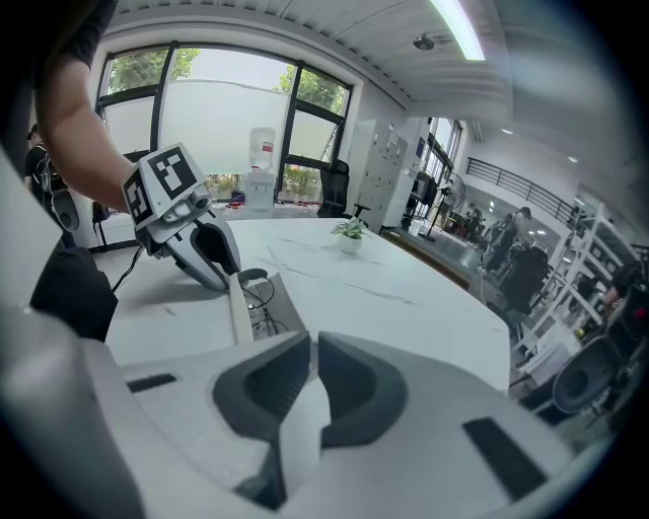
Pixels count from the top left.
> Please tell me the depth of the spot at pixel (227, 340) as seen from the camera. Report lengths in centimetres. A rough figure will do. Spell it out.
fourteen centimetres
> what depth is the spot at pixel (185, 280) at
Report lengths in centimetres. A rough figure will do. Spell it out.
twenty centimetres
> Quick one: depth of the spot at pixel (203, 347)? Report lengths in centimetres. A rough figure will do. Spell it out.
thirteen centimetres
